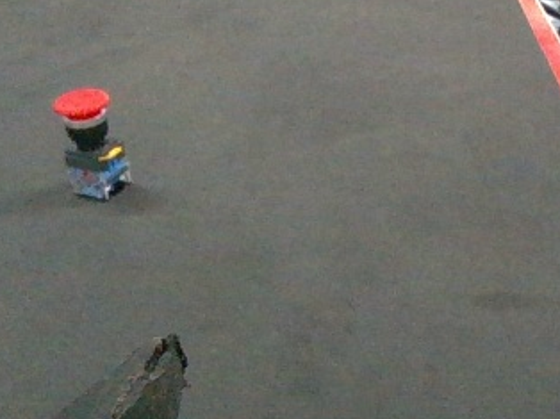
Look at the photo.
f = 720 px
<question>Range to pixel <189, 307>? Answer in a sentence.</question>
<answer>Looking through the camera, pixel <189, 307> is about 0.463m away.</answer>
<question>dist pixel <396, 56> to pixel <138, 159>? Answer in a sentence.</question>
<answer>Measured point to point, pixel <396, 56> and pixel <138, 159> are 0.346m apart.</answer>
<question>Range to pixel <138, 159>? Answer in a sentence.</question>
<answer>In camera coordinates, pixel <138, 159> has a depth of 0.638m.</answer>
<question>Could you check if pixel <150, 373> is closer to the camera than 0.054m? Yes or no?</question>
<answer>no</answer>
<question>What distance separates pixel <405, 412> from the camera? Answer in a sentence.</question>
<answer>The estimated depth of pixel <405, 412> from the camera is 0.370m.</answer>
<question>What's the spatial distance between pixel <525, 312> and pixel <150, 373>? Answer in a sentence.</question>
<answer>As the crow flies, pixel <525, 312> to pixel <150, 373> is 0.373m.</answer>
